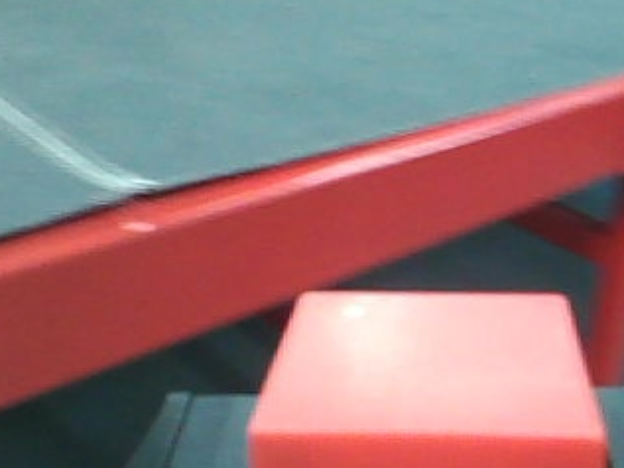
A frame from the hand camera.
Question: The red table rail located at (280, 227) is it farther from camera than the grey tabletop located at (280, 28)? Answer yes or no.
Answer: no

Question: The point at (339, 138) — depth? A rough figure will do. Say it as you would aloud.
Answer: eighty-two centimetres

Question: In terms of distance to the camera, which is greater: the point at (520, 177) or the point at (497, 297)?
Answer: the point at (520, 177)

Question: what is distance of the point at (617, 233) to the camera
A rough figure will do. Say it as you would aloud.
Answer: one hundred fifteen centimetres

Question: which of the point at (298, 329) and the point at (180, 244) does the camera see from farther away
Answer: the point at (180, 244)

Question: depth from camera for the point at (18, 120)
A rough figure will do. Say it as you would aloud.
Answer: eighty-four centimetres

